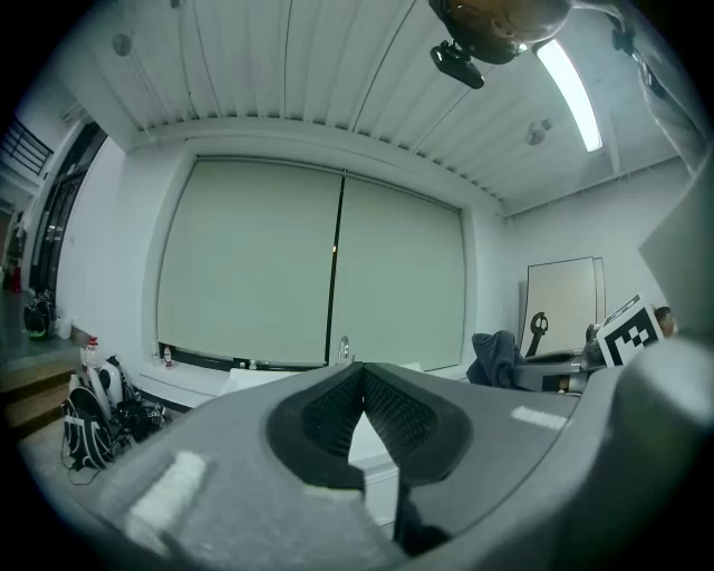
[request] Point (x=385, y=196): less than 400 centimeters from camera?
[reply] yes
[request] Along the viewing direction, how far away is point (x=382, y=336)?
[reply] I'd estimate 159.4 centimeters.
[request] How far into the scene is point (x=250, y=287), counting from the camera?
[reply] I'd say 127.6 centimeters.
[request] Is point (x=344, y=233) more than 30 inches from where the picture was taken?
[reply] yes
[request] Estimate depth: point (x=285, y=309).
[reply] It's about 135.1 centimeters away.
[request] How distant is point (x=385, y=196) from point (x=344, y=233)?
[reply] Around 68.6 centimeters, point to point.
